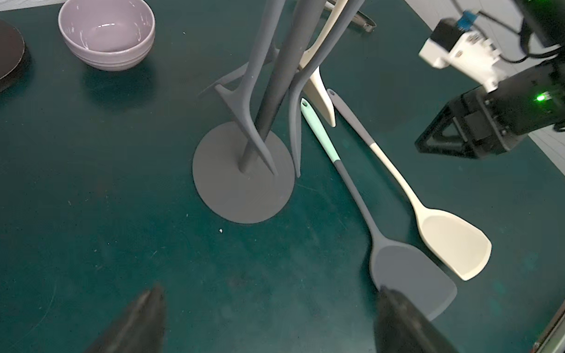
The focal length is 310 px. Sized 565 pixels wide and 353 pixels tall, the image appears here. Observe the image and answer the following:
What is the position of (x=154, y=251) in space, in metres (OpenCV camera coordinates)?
(-0.143, 0.076, 0.353)

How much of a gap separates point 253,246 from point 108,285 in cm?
15.7

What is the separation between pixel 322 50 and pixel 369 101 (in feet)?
1.070

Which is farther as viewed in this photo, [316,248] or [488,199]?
[488,199]

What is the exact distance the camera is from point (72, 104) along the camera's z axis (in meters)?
0.383

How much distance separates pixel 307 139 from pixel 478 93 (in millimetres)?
221

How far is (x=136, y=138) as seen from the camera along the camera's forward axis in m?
0.392

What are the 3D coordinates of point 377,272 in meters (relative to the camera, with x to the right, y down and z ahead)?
(0.116, 0.107, 0.409)

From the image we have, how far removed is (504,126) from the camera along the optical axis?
1.048 feet

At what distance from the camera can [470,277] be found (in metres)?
0.423

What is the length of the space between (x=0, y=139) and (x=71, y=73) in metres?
0.112

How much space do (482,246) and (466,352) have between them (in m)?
0.123

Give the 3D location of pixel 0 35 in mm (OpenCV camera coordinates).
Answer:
(-364, -170, 367)

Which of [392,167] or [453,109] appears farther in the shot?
[392,167]

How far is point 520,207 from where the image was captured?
0.539 m

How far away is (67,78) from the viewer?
39.4 cm

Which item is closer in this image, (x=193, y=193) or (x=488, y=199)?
(x=193, y=193)

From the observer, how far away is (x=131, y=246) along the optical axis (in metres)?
0.348

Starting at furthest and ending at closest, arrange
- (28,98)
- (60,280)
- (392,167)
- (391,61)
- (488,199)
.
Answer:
(391,61) > (488,199) > (392,167) > (28,98) > (60,280)

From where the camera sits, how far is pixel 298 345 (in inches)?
14.31

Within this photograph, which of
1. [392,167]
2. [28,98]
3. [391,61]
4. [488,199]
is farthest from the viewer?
[391,61]

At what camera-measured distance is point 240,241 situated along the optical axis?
1.263ft

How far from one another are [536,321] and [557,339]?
1.12 inches
